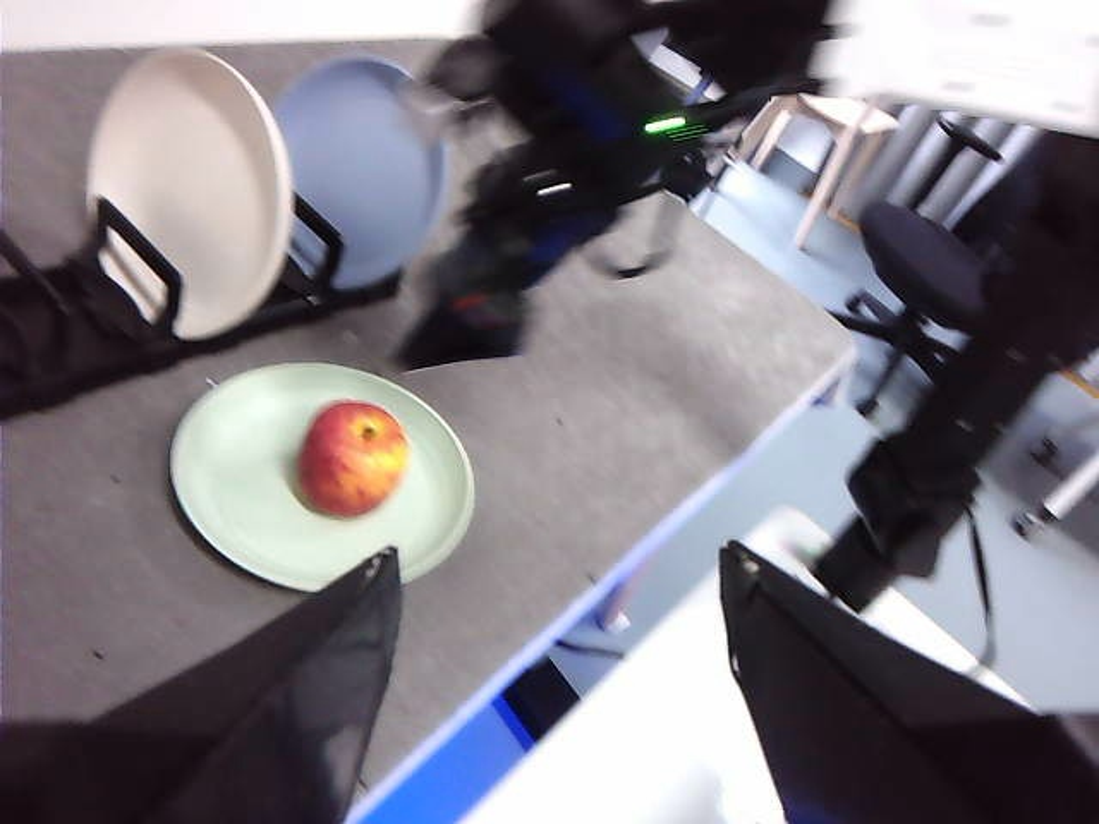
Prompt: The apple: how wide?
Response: A gripper closing on the apple needs an opening of about 6.9 cm.

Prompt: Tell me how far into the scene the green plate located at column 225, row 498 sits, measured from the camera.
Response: Along the camera's viewing axis, the green plate located at column 225, row 498 is 52.2 cm out.

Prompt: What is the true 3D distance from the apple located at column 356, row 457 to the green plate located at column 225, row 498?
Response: Measured in 3D, the distance from the apple to the green plate located at column 225, row 498 is 9.2 cm.

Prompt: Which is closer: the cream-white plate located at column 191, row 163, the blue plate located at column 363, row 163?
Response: The cream-white plate located at column 191, row 163 and the blue plate located at column 363, row 163 differ in depth, and the closer of them is the cream-white plate.

